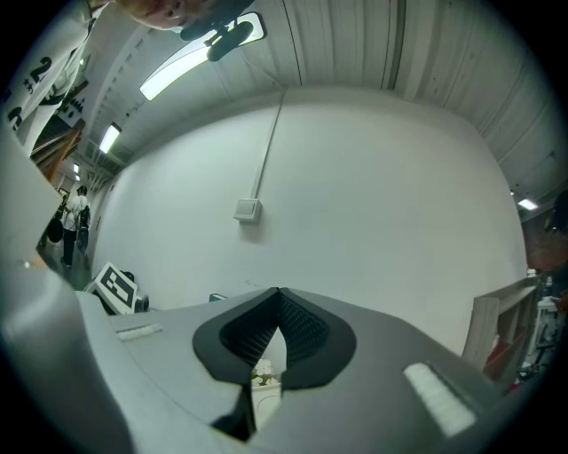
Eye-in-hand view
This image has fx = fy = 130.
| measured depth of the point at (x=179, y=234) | 589 mm. |
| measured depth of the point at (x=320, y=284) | 389 mm. |
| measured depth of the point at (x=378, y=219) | 407 mm. |
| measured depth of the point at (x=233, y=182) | 602 mm. |
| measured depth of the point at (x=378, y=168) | 464 mm. |
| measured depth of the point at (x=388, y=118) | 542 mm. |
